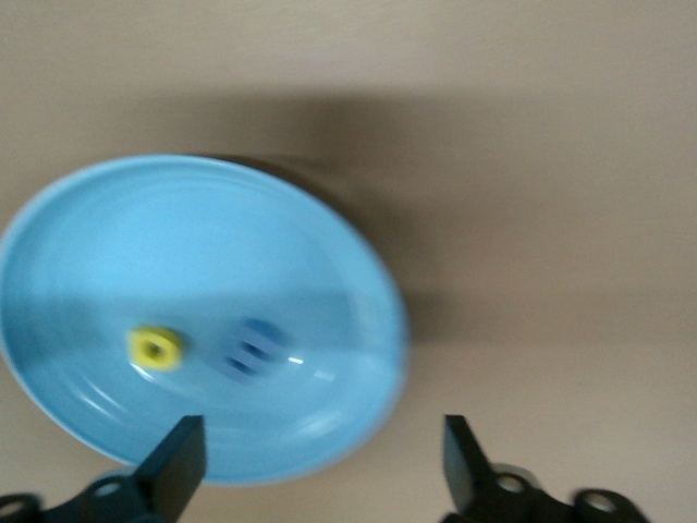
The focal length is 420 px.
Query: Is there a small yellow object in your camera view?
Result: Yes, there is.
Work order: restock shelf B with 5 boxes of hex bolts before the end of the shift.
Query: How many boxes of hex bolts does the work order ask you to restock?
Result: 5 boxes
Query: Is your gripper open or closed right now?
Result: It's open.
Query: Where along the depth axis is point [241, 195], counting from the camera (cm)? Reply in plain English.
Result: I'd estimate 19.6 cm.
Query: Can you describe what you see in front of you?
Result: A blue plate with a small yellow object and a small blue object on it sits on a plain beige surface, with two black gripper fingers at the bottom of the view.
